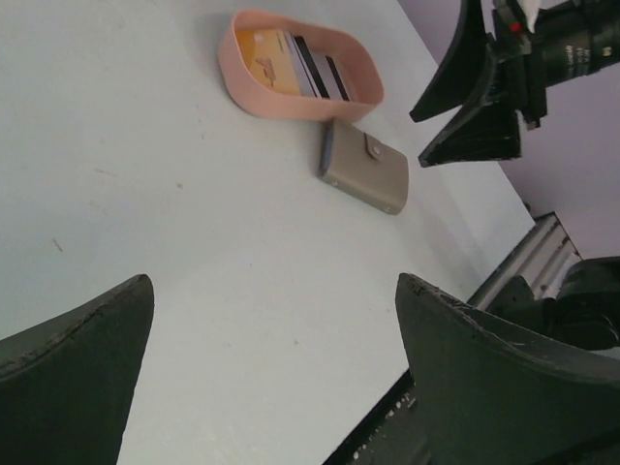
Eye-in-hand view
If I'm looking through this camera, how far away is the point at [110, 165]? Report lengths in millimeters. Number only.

307

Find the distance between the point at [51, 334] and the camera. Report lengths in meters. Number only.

0.086

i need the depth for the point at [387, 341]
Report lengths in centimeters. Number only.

40.9

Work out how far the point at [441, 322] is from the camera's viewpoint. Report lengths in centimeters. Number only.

11.0

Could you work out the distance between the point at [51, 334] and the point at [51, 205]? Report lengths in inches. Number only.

8.9

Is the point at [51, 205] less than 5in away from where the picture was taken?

no

